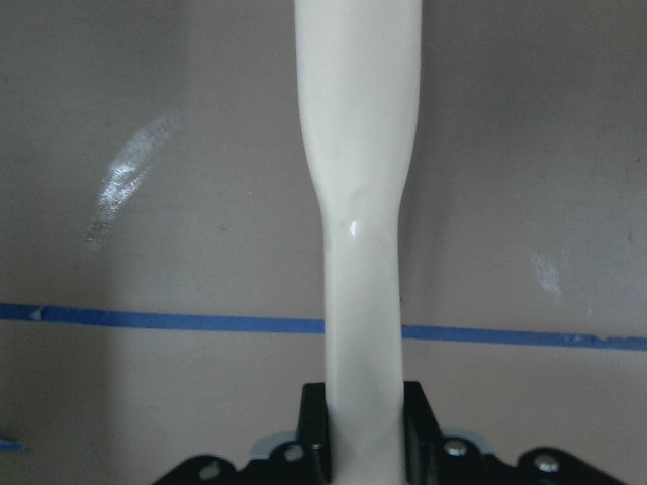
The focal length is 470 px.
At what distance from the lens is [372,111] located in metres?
0.140

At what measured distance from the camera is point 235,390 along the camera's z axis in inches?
11.12

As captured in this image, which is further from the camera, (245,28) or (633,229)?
(633,229)

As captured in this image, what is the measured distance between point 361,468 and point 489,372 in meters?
0.187

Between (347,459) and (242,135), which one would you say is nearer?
(347,459)

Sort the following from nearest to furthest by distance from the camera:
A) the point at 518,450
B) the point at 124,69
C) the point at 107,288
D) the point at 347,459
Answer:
the point at 347,459 → the point at 124,69 → the point at 107,288 → the point at 518,450

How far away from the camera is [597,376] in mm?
306

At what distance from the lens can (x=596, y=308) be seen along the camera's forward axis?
295 millimetres

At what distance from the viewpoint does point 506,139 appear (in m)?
0.267

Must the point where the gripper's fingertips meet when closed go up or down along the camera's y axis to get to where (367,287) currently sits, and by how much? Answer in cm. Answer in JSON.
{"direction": "up", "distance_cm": 4.4}

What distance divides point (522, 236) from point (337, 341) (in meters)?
0.183

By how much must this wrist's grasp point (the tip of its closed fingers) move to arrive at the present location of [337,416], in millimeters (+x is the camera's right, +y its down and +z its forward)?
(-8, -6, -22)

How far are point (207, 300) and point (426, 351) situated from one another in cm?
13.5

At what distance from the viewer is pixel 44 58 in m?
0.236

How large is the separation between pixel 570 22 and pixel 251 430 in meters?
0.299

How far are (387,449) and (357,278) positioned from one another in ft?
0.164

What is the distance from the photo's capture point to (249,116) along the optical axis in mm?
251

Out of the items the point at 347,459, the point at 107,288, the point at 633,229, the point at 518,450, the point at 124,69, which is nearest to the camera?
the point at 347,459

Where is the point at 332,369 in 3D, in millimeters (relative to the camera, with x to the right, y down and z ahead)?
(2, 38, 141)

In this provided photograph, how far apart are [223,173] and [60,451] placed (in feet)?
0.638

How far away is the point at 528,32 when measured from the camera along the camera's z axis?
0.840ft

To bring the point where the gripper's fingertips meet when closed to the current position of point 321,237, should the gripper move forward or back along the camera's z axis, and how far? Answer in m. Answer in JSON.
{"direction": "forward", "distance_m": 0.108}

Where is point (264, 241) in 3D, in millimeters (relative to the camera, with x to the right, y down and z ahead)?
(-35, 0, 266)

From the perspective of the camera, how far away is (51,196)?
25.0 cm

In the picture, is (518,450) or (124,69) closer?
(124,69)

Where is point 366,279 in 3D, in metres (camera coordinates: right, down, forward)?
(0.012, 0.011, 0.140)

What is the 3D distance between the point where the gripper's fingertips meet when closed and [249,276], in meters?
0.128
